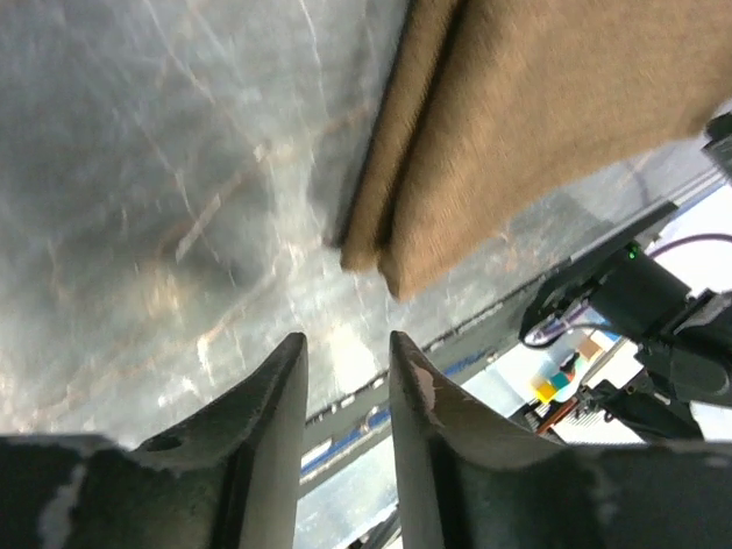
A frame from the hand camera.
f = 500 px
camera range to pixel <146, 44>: 79 mm
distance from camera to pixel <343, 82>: 111 mm
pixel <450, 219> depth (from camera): 146 mm
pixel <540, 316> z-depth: 385 mm
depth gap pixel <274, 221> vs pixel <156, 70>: 46 mm
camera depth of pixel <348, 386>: 255 mm
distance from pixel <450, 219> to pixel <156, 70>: 89 mm
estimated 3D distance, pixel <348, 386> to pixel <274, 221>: 145 mm
